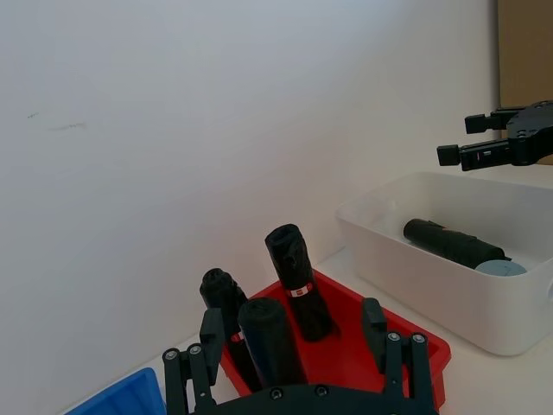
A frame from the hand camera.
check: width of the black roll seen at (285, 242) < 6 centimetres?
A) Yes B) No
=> A)
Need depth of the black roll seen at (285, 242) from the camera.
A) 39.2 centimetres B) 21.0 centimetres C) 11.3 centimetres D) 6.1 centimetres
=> A)
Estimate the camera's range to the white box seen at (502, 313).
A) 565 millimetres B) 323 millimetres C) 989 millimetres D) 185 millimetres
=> B)
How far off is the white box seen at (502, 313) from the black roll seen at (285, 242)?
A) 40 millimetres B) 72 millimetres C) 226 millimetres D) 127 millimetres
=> C)
